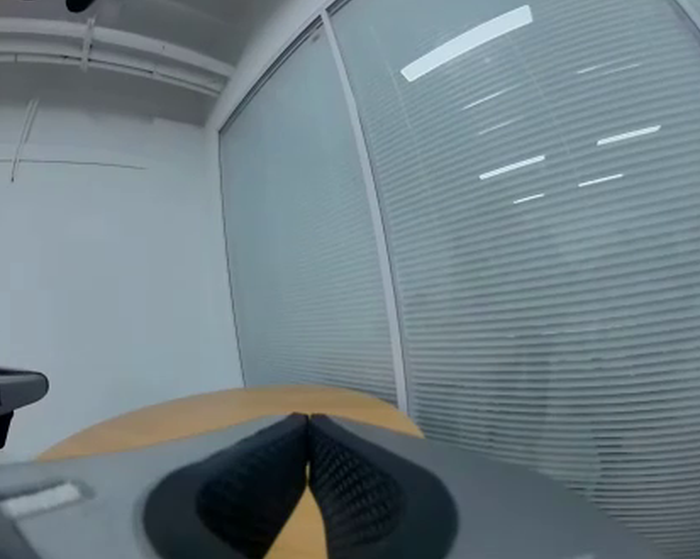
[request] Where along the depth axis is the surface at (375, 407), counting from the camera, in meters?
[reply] I'd estimate 0.677 m.
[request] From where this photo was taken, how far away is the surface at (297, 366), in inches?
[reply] About 44.7 in.
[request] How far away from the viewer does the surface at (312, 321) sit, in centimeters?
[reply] It's about 106.1 cm away.
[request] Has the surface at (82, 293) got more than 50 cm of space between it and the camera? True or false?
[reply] true
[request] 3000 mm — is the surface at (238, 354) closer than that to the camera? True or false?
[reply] true
